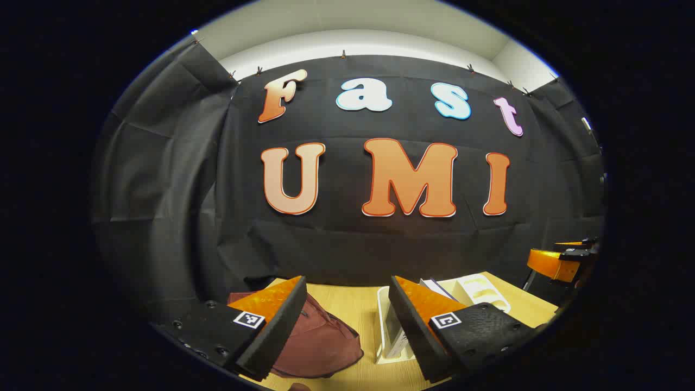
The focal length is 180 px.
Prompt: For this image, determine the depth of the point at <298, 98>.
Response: approx. 26.0 in

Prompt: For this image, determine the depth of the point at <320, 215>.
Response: approx. 27.3 in

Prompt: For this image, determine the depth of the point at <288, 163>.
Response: approx. 27.3 in

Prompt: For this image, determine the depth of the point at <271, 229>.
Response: approx. 29.0 in

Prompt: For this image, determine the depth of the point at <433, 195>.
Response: approx. 23.5 in

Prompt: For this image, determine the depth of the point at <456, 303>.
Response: approx. 2.9 in

